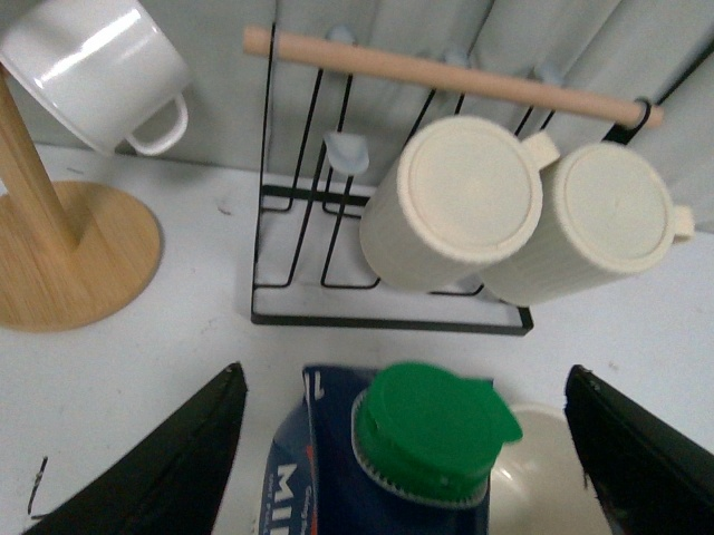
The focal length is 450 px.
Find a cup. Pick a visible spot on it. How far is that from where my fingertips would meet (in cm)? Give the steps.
Where the fingertips would meet: pixel (396, 368), depth ≈ 10.2 cm
Cup: pixel (93, 60), depth ≈ 20.7 cm
Forward = object depth − fingertip depth = 20.7 − 10.2 = 10.5 cm
Right of the fingertips ≈ -13.3 cm
Down from the fingertips ≈ -12.2 cm
Distance = √(forward² + right² + down²) = √(10.5² + (-13.3)² + (-12.2)²) = 20.9 cm
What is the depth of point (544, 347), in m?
0.367
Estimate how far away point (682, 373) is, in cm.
38.6
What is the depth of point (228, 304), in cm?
31.9
